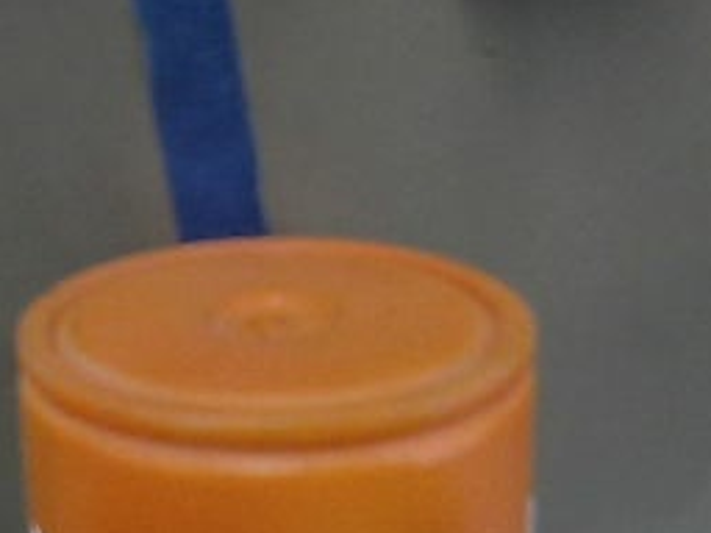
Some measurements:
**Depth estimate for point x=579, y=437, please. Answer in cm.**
16.0 cm

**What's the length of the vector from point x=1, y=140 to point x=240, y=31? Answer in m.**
0.027 m

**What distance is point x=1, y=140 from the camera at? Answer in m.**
0.129 m

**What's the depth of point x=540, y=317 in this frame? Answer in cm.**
15.3 cm

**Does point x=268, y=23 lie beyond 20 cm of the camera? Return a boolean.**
false

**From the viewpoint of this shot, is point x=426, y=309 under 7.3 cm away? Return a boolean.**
false

